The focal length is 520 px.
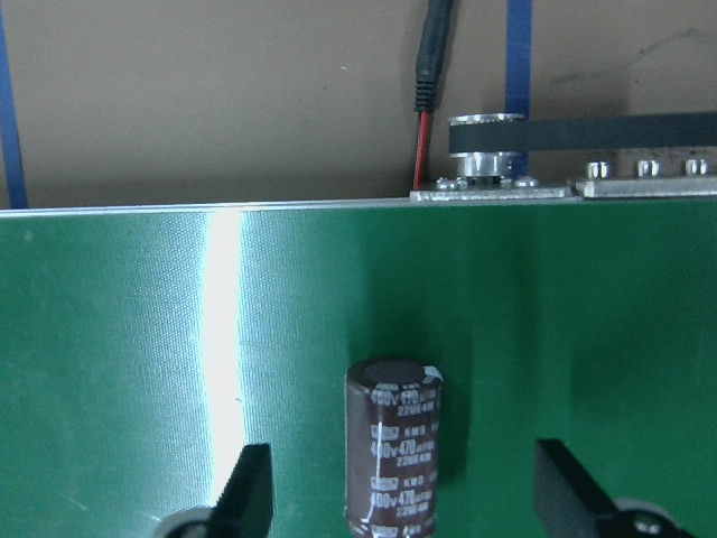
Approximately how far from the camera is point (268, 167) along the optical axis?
23.6 centimetres

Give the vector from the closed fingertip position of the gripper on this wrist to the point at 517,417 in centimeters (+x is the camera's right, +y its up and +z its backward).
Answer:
(4.1, 0.9, -1.6)

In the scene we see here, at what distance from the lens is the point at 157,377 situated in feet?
0.64

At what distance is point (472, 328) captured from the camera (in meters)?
0.17

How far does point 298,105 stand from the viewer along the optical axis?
22.9 cm

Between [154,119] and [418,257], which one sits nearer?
[418,257]

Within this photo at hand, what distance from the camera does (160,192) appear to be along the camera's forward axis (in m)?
0.25

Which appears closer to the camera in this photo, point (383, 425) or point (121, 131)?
point (383, 425)

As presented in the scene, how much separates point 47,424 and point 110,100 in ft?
0.48

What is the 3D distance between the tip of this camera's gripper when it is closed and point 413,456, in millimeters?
8

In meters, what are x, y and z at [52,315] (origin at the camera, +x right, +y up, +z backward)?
(-0.118, -0.019, -0.195)

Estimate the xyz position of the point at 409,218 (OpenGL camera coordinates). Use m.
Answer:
(0.014, 0.015, -0.167)

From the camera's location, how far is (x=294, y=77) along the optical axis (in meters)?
0.23

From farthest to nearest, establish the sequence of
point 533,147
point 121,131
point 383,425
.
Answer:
point 121,131 > point 533,147 > point 383,425

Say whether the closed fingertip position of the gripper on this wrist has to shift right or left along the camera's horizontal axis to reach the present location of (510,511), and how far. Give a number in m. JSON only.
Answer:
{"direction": "right", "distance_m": 0.022}

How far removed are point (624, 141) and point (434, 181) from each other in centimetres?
8.2

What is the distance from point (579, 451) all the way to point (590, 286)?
2.25 inches

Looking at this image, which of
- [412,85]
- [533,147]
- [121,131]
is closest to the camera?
[533,147]

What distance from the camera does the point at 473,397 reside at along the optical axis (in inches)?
6.96

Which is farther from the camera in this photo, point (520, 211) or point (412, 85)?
point (412, 85)

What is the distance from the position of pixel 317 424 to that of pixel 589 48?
18.2 cm

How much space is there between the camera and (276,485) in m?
0.19

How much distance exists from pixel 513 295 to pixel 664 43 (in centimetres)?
12.6

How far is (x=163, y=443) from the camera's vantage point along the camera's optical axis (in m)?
0.20

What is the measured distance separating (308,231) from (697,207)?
0.12 m

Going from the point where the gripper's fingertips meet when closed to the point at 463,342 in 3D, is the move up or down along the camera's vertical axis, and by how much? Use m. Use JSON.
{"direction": "up", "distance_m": 0.034}

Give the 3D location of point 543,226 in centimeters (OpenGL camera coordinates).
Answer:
(5.6, 1.2, -16.1)
